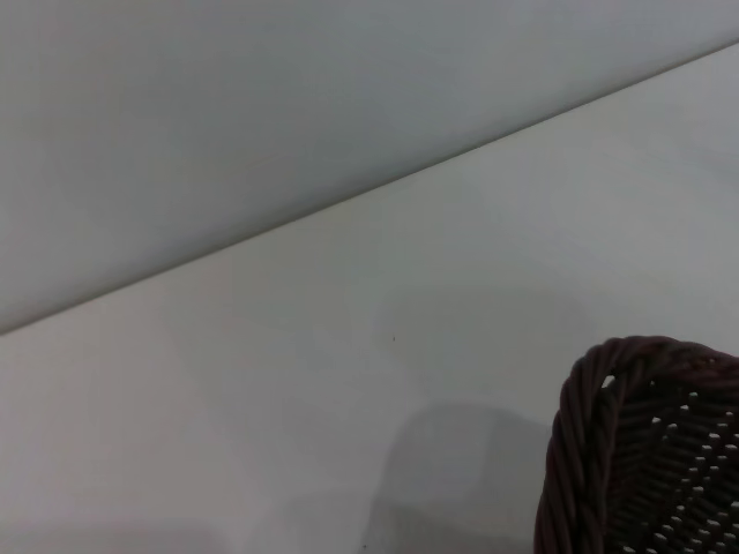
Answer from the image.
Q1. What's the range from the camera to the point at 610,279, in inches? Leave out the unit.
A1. 13.6

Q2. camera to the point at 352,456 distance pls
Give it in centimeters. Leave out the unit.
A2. 29.3

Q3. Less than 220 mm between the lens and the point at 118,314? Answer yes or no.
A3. No

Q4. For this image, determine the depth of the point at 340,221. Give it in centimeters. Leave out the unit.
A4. 36.6

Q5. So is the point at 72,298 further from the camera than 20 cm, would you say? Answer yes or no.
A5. Yes

